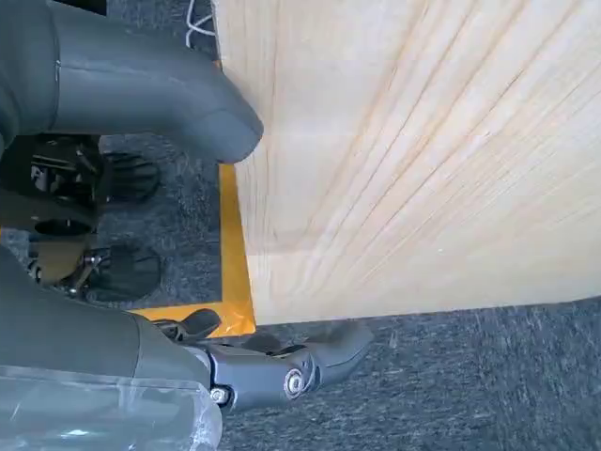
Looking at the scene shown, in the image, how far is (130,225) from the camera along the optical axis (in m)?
0.706

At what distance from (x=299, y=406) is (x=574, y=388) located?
1.507ft

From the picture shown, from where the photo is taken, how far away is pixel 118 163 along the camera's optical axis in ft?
2.346

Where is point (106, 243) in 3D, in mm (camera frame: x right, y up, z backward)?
(-342, -32, -688)

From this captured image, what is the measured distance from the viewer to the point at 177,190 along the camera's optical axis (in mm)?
738

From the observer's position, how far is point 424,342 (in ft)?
2.317

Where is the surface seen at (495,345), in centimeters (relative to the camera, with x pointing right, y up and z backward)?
(33.0, -20.4, -71.8)

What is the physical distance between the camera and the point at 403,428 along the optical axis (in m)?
0.655

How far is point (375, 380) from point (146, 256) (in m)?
0.434

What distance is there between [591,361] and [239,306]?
1.978 ft

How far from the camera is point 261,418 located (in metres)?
0.634

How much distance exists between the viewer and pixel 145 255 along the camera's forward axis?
2.227 feet

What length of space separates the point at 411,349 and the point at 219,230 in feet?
1.271

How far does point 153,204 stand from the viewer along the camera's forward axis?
0.723m

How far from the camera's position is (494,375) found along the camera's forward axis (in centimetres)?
70.0

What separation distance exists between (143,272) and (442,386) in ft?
1.743

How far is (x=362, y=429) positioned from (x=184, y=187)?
512 mm

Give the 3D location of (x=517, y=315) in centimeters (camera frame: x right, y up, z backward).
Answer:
(37.8, -15.7, -74.1)
